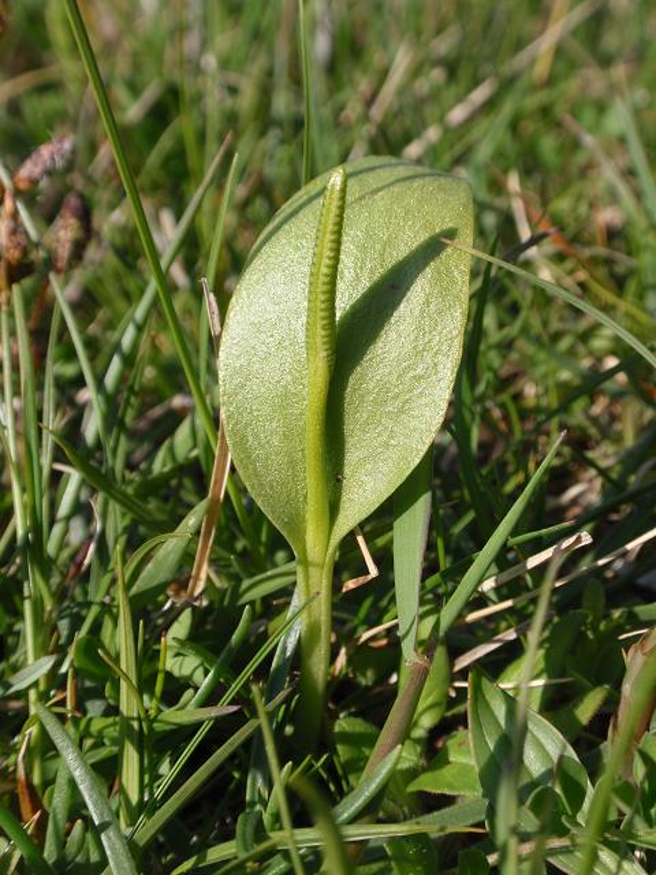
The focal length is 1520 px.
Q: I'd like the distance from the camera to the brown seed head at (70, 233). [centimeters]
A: 28.8 cm.
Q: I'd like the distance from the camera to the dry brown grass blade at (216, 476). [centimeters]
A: 25.2 cm.
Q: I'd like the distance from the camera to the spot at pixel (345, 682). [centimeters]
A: 25.9 cm.
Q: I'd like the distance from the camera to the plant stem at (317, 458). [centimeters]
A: 22.3 cm.
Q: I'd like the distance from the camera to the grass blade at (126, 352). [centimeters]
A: 27.2 cm.
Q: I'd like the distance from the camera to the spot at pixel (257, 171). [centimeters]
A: 37.4 cm.
